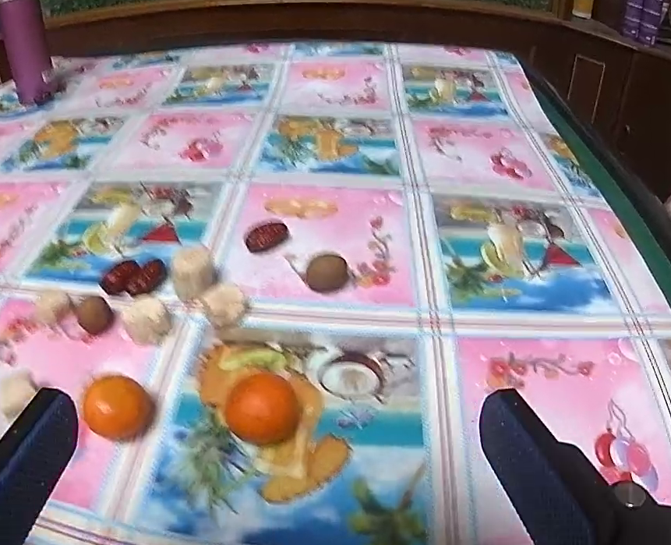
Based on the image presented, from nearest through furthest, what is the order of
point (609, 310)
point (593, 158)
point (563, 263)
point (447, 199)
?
point (609, 310) → point (563, 263) → point (447, 199) → point (593, 158)

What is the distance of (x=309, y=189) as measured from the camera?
1.191 feet

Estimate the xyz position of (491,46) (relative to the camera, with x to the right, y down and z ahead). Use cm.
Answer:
(46.2, -63.4, 121.5)

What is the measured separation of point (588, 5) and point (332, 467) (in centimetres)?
164.9

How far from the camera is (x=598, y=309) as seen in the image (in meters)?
0.28

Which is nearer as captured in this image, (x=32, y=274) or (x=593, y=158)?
(x=32, y=274)

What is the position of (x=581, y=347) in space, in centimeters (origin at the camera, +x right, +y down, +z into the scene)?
(14.5, 4.4, 25.3)

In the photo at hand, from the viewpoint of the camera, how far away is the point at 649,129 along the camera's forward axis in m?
1.22

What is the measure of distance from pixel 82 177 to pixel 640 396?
1.465 feet

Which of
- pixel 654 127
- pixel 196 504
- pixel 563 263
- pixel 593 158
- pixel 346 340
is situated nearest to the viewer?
pixel 196 504

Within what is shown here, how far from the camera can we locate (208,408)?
216mm

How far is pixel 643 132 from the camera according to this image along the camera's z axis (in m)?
1.23

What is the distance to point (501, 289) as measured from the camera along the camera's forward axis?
11.33 inches

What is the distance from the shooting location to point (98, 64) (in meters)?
0.63

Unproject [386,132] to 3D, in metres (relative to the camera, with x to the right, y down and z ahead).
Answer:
(0.051, -0.134, 0.449)

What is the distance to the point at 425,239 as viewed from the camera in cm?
32.2

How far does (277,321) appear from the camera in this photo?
263 mm

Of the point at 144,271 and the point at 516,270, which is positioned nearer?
the point at 144,271

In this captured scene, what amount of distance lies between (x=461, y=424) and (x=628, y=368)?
116mm

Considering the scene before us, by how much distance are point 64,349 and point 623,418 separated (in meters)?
0.31

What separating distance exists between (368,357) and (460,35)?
122.9 centimetres

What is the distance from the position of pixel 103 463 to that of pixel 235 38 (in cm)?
126.6

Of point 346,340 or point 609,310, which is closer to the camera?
point 346,340
